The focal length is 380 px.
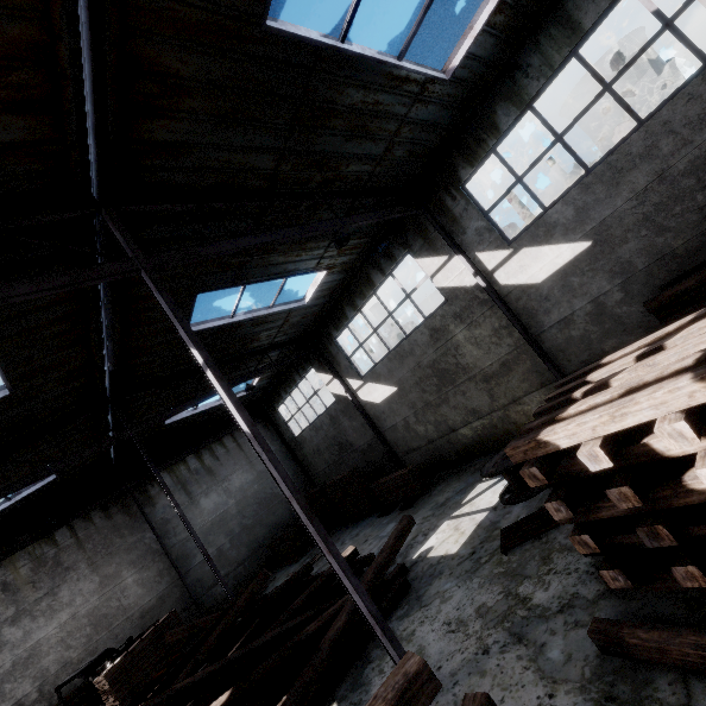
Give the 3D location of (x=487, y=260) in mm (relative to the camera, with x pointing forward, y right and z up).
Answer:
(10455, 3677, 2493)

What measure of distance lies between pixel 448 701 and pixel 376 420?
38.6 feet

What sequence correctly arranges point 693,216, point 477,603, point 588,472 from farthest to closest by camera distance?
point 693,216
point 477,603
point 588,472

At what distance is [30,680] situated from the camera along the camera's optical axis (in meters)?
13.6

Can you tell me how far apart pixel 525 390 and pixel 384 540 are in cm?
628

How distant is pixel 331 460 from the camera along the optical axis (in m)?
20.0

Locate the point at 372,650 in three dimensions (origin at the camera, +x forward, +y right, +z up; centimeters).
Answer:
(660, 35, -530)

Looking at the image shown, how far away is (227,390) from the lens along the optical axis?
547 centimetres

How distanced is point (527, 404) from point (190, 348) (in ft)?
31.1

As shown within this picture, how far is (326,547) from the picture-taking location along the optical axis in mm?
5029

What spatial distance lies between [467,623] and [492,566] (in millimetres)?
1237

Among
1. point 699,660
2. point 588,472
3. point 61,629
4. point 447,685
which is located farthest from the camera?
point 61,629

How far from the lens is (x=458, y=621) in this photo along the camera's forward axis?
583 centimetres

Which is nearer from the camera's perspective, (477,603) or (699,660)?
(699,660)

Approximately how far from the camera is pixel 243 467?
68.4ft

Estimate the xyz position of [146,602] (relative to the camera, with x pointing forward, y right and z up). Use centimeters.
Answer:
(1620, -896, -1084)

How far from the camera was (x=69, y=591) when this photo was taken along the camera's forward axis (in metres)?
15.3

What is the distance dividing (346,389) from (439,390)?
4.69 meters

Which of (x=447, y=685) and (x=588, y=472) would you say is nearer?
(x=588, y=472)

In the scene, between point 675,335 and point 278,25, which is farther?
point 278,25

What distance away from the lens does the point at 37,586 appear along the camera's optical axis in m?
14.9

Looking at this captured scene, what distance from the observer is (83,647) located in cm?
1466

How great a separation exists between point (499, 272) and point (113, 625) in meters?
19.9
